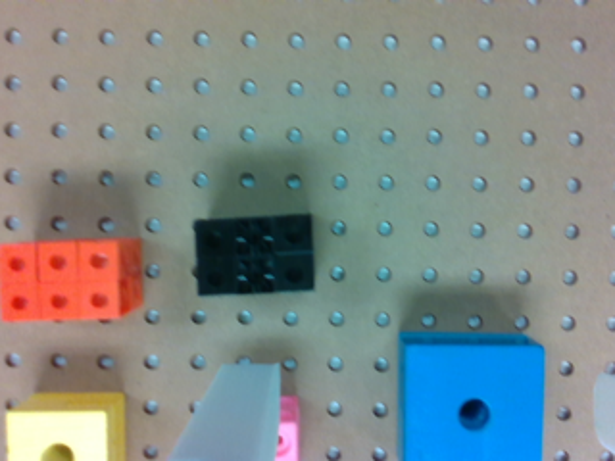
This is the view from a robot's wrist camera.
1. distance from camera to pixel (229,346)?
31.6 centimetres.
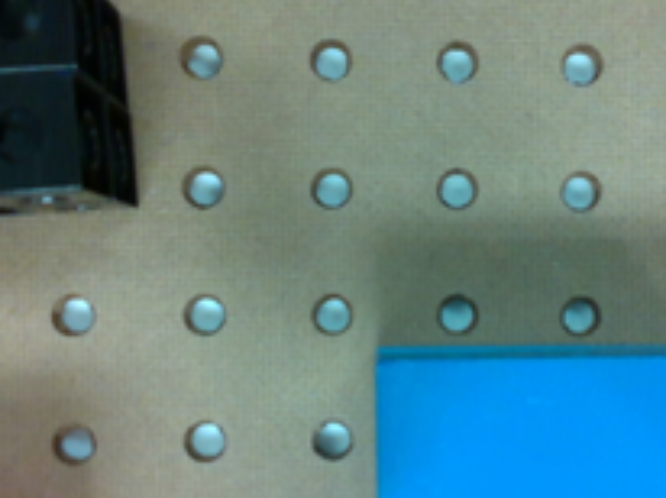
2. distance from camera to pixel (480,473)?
16.2 centimetres.
